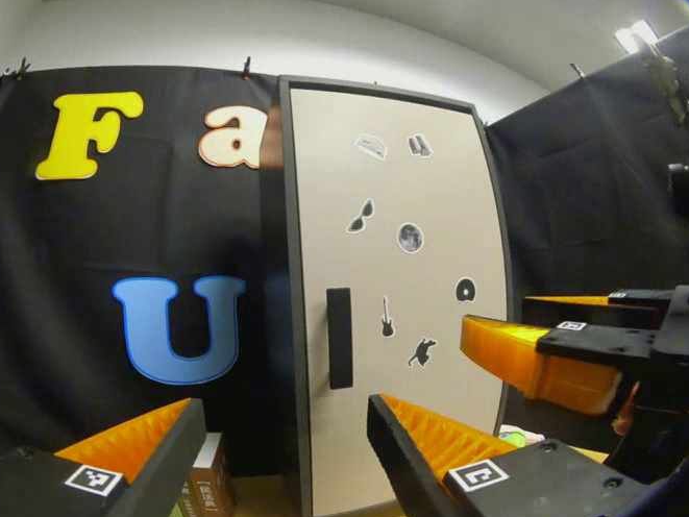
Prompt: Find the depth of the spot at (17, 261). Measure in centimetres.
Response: about 49.4 centimeters

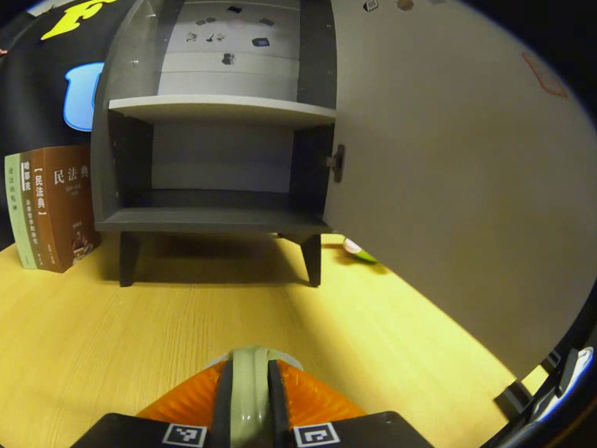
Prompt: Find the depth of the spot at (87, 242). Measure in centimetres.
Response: about 38.0 centimeters

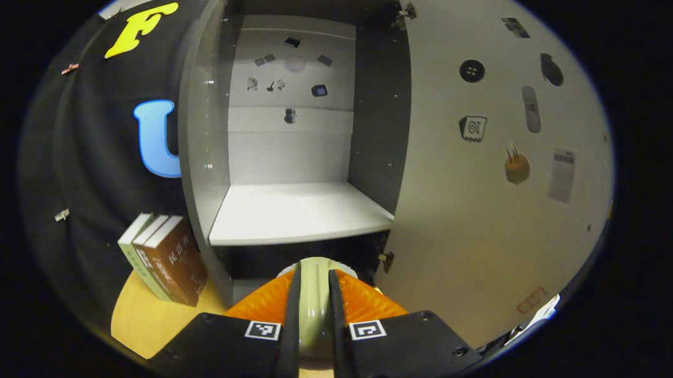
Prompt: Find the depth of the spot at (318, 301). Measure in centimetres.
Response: about 9.6 centimeters

